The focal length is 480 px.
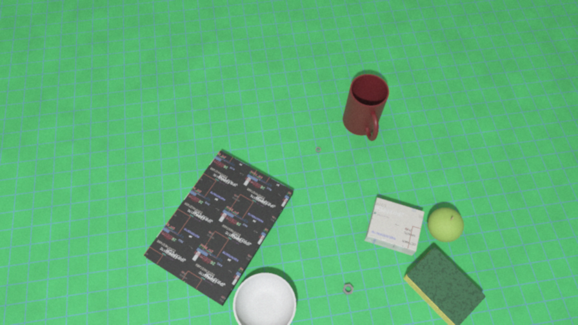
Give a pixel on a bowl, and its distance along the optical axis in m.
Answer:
[264, 301], 0.792 m

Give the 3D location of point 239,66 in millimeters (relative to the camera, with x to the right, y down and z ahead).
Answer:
(-103, -200, 998)

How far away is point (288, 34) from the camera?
3.404 ft

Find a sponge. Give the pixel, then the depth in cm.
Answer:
(444, 287), 78.2 cm

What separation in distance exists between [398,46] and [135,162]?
1.958 ft

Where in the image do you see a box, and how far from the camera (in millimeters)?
(395, 226), 825 millimeters

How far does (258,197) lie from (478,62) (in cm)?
55.9

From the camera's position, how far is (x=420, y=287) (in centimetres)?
78.1

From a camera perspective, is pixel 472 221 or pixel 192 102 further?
pixel 192 102

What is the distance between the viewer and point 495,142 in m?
0.94

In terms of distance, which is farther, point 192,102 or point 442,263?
point 192,102

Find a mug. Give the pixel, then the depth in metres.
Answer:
(363, 114), 0.865 metres

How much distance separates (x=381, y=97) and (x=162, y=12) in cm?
52.4

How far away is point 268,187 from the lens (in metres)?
0.86

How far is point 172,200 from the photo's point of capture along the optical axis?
2.847ft

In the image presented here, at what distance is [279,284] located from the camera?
79.1cm

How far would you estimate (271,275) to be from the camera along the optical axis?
78.4 centimetres

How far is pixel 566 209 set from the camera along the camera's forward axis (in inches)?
34.58

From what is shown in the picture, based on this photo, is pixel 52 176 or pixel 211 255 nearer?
pixel 211 255

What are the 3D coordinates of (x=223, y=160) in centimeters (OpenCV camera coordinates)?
(-12.1, -0.3, 88.4)

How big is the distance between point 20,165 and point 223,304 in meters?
0.47
